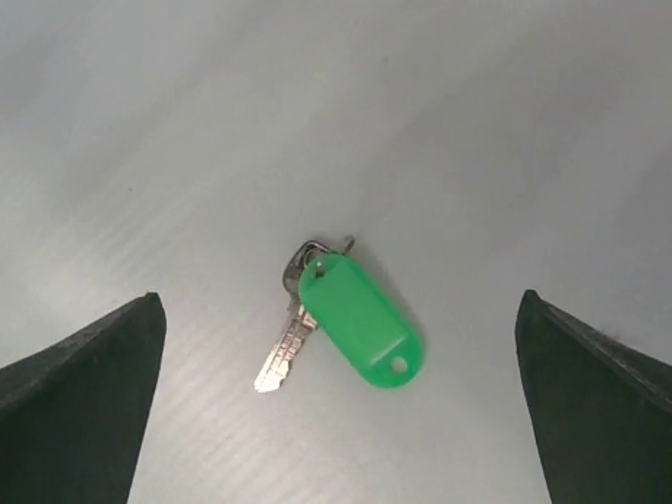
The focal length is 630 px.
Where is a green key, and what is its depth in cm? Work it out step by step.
Location: (371, 333)
Endpoints: (310, 261), (410, 379)
Apparent size = √((410 - 310)² + (379 - 261)²) = 155 px
Real size ≈ 4.9 cm
Depth = focal length · real size / apparent size = 630 · 4.9 / 155 = 19.9 cm
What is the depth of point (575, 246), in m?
0.19
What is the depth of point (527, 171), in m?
0.19
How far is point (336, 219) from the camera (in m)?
0.20
